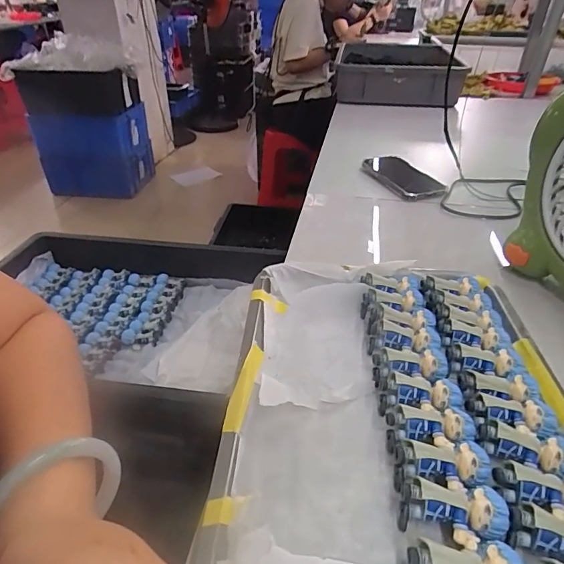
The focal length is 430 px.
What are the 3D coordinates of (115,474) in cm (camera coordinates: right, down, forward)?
(-8.7, 10.1, 22.6)

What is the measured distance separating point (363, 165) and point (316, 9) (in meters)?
1.26

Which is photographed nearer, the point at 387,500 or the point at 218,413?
the point at 387,500

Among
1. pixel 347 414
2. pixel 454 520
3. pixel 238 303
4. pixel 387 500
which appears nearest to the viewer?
pixel 454 520

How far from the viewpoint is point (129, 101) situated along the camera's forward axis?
7.926 feet

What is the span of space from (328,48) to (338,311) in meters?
1.66

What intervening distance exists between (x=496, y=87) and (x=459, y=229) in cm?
86.1

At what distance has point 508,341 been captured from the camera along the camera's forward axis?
37.7 centimetres

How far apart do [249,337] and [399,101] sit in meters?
1.01

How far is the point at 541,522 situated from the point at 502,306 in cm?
22.3

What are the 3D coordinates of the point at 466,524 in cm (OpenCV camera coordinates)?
(10.8, 14.3, 25.2)

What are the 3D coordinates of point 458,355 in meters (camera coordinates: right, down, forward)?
(0.151, 0.063, 0.368)

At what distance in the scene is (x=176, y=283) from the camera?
0.94 metres

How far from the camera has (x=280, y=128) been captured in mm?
2032

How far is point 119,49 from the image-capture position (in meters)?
2.23

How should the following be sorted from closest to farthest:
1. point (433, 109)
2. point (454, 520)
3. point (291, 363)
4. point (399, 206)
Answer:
point (454, 520), point (291, 363), point (399, 206), point (433, 109)

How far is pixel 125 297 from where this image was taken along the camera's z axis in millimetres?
894

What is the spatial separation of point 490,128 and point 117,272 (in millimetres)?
997

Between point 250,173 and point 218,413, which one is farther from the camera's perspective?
point 250,173

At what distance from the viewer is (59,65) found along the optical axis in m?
2.19

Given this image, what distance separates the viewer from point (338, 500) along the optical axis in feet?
0.93

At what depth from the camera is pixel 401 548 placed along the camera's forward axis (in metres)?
0.26

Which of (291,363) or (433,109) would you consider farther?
(433,109)
